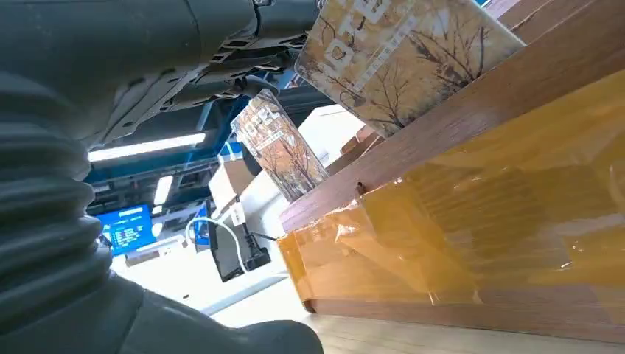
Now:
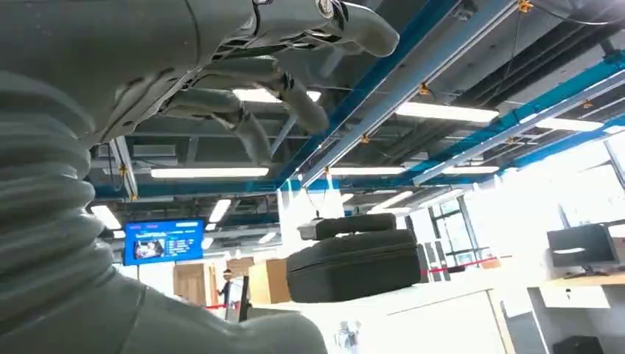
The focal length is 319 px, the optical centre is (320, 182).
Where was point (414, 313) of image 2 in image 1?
[340, 117]
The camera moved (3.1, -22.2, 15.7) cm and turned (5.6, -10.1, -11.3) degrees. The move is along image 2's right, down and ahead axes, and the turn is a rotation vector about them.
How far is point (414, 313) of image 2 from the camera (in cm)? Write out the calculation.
In image 1: (340, 117)
Lens distortion: small
With the camera's turn undone = (340, 117) rotated by (-5.6, 10.1, 11.3) degrees = (406, 158)
Parallax in y = 158 - 313 = -155 px
Pixels from centre = 158 - 182 = -24 px
Depth = (focal length * move down - pixels from centre * move ahead) / parallax = (319 * (-22.2) - (-24) * 15.7) / (-155) = (-7081.8 - (-376.8)) / (-155) = -6705 / (-155) = 43.3 cm
